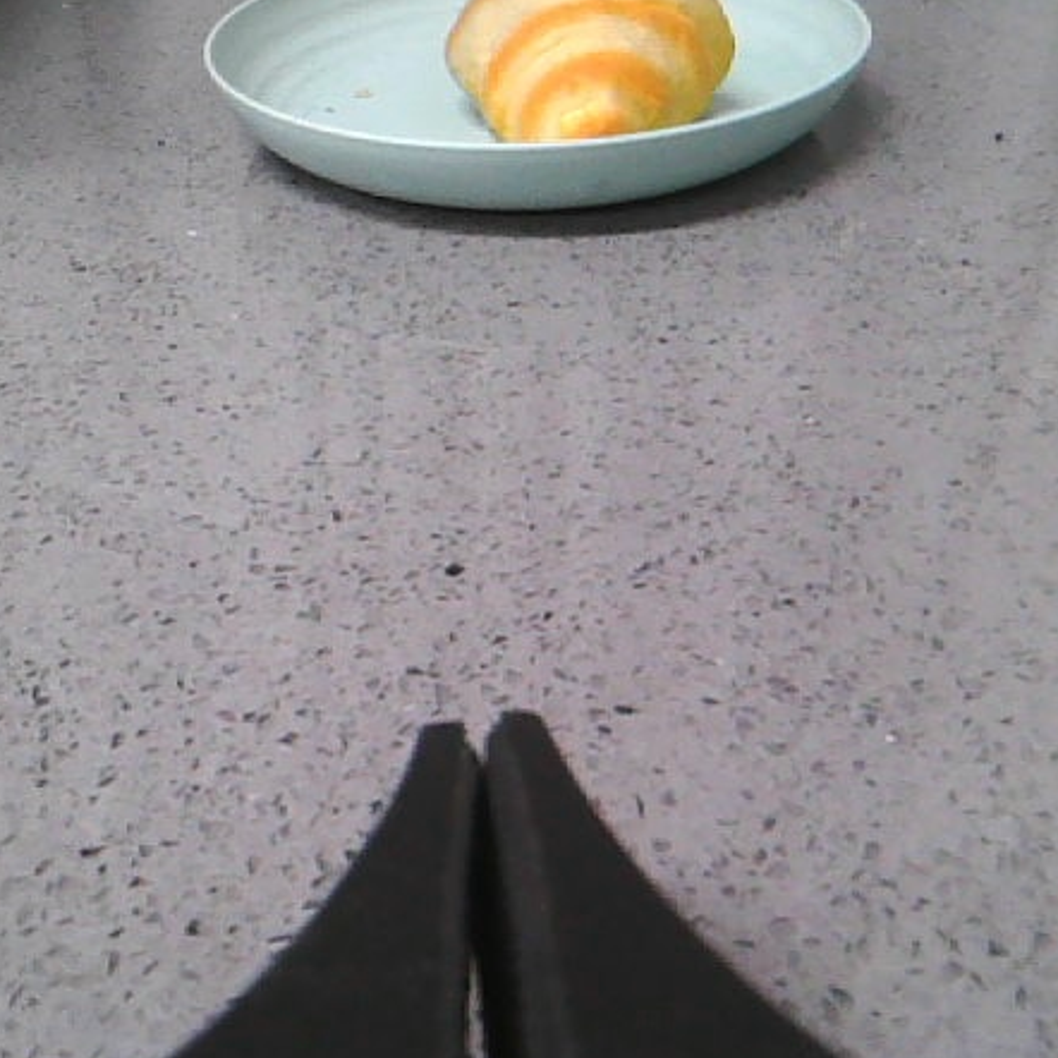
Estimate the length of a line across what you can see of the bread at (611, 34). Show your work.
Real size ≈ 8.3 cm
Endpoints: (446, 55), (726, 20)
Apparent size = sqrt((726 - 446)^2 + (55 - 20)^2) = 282 px
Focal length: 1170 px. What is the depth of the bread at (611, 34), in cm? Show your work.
Distance from the camera = focal length * real size / apparent size = 1170 * 8.3 / 282 = 34.4 cm
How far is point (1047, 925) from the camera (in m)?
0.148
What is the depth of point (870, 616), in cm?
19.3
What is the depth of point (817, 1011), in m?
0.141
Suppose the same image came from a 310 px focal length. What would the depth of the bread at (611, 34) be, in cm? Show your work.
Distance from the camera = focal length * real size / apparent size = 310 * 8.3 / 282 = 9.1 cm
